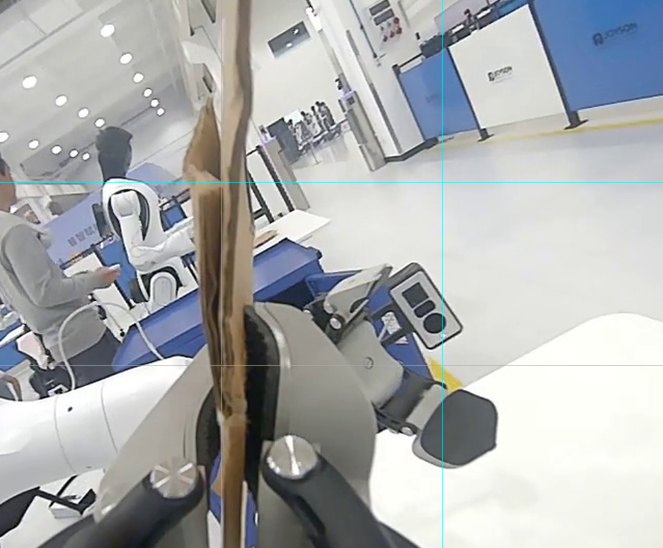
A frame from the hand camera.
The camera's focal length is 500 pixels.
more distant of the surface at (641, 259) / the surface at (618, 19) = surface at (618, 19)
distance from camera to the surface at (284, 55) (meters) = 6.9
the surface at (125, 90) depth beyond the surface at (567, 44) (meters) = 2.4
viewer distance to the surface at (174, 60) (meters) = 6.9
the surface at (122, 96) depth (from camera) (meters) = 6.6
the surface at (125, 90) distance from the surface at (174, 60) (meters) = 0.8
